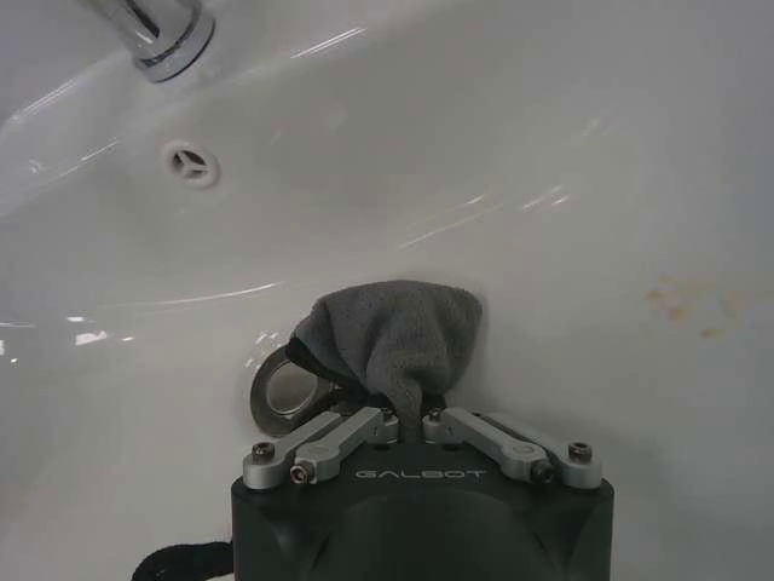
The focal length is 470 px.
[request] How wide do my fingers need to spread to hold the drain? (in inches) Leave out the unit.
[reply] 1.2
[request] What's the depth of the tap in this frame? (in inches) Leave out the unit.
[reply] 9.6
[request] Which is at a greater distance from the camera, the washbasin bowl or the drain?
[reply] drain
